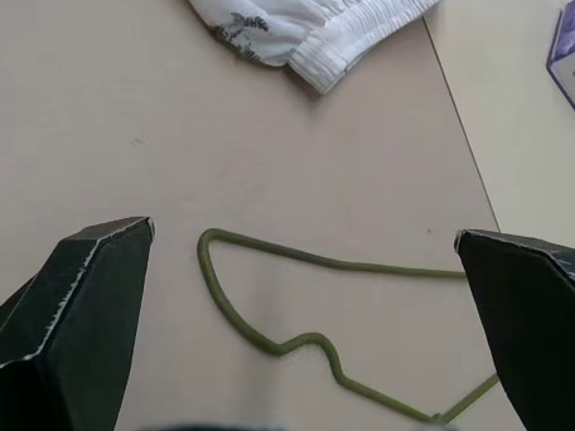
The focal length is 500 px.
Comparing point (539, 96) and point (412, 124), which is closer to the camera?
point (412, 124)

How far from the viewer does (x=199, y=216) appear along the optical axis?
0.21 m

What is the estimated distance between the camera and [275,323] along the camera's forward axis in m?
0.22

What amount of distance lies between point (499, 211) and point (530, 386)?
30.2 centimetres

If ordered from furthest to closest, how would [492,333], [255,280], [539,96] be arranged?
[539,96] > [255,280] > [492,333]

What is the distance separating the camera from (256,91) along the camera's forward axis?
0.809 ft

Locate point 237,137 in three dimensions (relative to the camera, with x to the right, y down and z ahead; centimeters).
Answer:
(-2.3, -3.6, 23.1)

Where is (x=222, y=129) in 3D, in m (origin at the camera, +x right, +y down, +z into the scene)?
(-0.030, -0.040, 0.227)

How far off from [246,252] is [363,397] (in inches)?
3.48

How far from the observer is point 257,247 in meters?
0.22

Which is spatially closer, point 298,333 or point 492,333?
point 492,333

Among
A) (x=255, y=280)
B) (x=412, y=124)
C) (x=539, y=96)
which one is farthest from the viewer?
(x=539, y=96)

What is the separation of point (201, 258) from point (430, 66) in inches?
9.22

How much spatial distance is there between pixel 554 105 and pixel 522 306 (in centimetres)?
45.9

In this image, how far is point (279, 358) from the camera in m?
0.21

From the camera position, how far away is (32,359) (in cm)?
5.6

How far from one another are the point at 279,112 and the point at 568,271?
19.5 cm

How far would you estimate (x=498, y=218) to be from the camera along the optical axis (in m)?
0.35

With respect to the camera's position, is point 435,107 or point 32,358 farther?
point 435,107

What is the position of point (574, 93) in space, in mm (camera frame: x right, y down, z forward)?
(274, -116, 478)

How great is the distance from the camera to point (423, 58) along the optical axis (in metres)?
0.35

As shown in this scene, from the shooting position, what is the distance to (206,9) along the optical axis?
0.23 m
